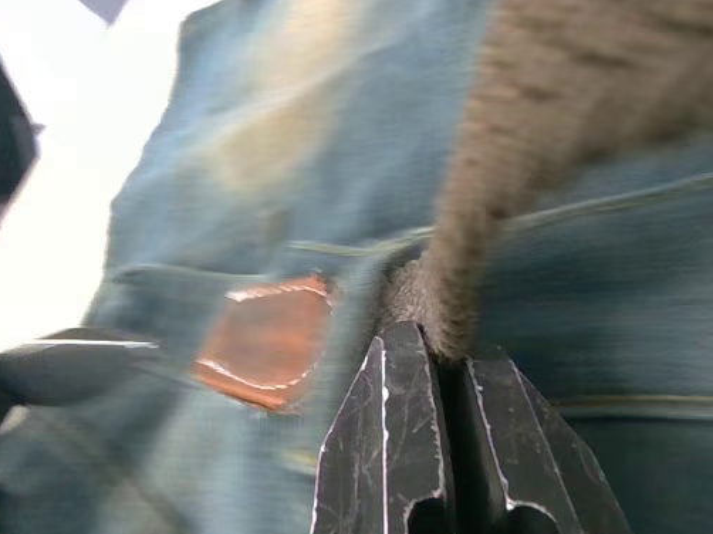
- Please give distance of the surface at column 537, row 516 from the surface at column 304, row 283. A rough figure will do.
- 11 cm
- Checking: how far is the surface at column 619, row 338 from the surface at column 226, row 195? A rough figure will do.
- 17 cm
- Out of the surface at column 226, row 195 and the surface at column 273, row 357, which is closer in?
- the surface at column 273, row 357
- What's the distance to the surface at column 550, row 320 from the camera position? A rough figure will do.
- 10 cm
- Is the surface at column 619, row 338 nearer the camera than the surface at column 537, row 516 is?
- nope
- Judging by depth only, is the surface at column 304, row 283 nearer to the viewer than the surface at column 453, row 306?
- nope
